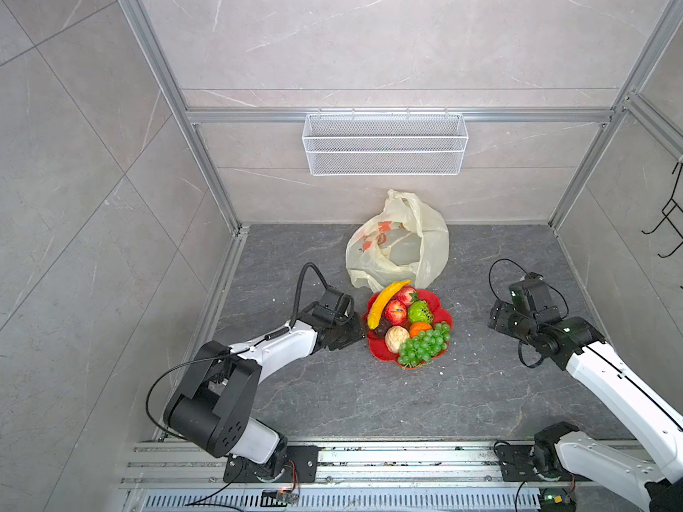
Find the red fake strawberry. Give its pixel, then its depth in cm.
(408, 295), 94.6 cm
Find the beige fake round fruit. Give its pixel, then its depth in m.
(394, 337), 0.875 m
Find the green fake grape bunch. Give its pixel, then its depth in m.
(422, 348), 0.829 m
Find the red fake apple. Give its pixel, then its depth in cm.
(396, 313), 92.7 cm
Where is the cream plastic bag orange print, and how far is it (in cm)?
(407, 241), 117.2 cm
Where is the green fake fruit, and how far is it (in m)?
(419, 311), 0.926 m
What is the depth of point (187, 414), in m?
0.447
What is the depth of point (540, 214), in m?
1.245
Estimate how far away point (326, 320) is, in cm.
71.7
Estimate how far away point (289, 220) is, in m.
1.259
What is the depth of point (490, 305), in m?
1.018
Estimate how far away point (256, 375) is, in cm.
46.1
